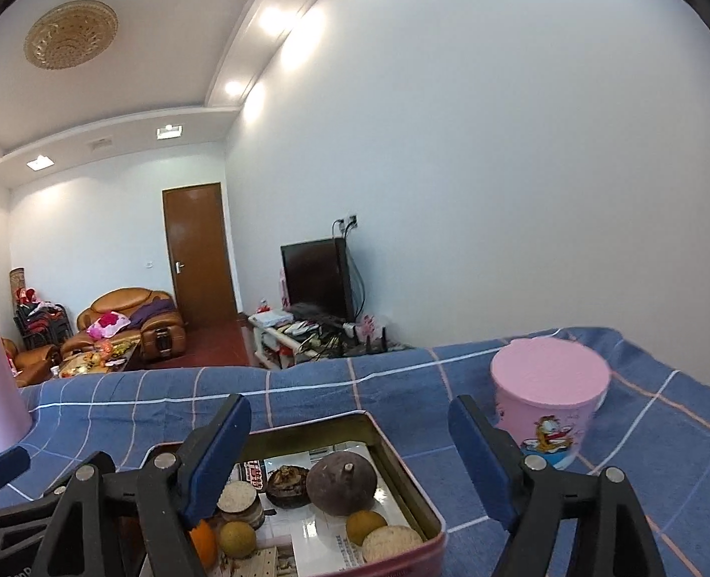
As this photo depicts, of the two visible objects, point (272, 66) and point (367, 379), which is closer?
point (367, 379)

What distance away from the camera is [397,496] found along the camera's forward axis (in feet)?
0.634

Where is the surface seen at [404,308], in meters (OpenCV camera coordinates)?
(0.234, 0.094, 1.430)

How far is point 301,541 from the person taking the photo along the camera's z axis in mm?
154

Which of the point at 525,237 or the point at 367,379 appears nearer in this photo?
the point at 367,379

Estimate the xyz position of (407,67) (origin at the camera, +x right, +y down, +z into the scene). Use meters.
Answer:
(0.241, -1.007, 1.112)

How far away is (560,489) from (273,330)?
79.11 inches

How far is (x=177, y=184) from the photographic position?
3721 mm

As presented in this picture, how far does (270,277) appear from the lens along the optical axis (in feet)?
9.691

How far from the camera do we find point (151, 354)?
103.68 inches

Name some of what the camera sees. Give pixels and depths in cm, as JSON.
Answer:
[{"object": "dark purple round fruit", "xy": [341, 481], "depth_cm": 16.9}, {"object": "pink lidded cup", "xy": [548, 395], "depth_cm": 17.1}]

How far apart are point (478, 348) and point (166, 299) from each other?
3893 mm

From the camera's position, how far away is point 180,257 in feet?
12.425

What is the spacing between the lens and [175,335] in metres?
2.850

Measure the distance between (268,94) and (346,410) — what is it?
9.859ft

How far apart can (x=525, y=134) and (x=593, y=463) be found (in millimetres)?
963

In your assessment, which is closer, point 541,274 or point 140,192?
point 541,274

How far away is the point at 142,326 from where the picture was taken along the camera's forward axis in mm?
2705
